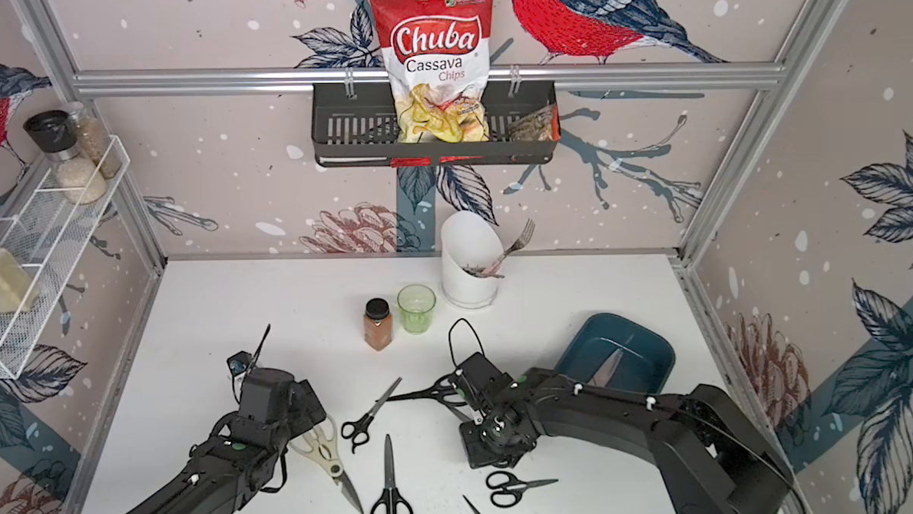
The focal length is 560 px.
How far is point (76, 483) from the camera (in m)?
0.96
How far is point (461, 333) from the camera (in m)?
1.10
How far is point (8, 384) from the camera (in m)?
0.83
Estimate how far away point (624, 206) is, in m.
1.20
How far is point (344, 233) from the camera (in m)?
1.24
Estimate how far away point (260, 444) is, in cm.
68.6
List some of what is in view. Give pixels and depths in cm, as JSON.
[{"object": "pink handled utensil", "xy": [527, 234], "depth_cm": 105.1}, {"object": "black lid spice grinder", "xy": [54, 134], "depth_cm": 78.7}, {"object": "white utensil holder cup", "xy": [471, 247], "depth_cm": 107.8}, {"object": "green translucent cup", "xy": [416, 303], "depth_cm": 109.0}, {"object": "brown spice jar", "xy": [378, 317], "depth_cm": 100.8}, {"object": "clear glass jar", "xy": [93, 135], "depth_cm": 86.3}]
